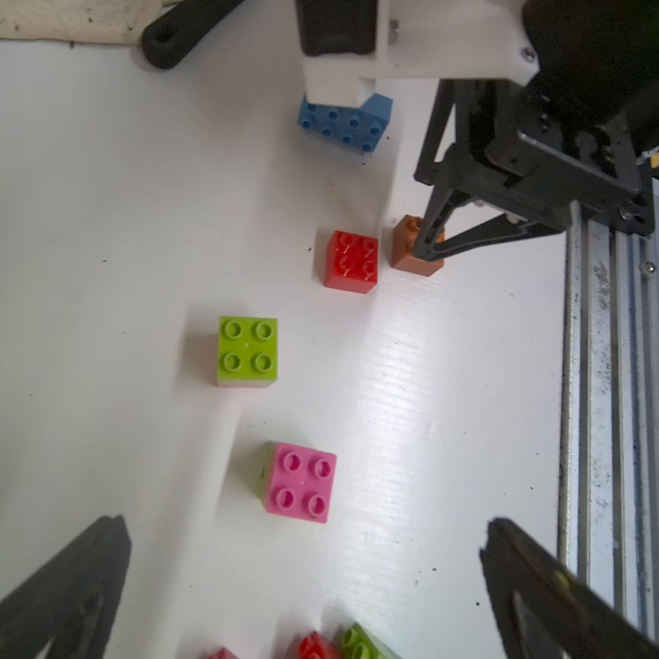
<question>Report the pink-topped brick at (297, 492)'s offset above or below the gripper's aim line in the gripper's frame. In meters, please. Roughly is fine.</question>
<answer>Down by 0.06 meters.</answer>
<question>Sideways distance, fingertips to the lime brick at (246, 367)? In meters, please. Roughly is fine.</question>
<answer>Left by 0.03 meters.</answer>
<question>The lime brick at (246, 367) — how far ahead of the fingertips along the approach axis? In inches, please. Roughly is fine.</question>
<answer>Approx. 4 inches.</answer>
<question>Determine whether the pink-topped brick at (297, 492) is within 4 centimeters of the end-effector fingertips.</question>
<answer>Nope.</answer>
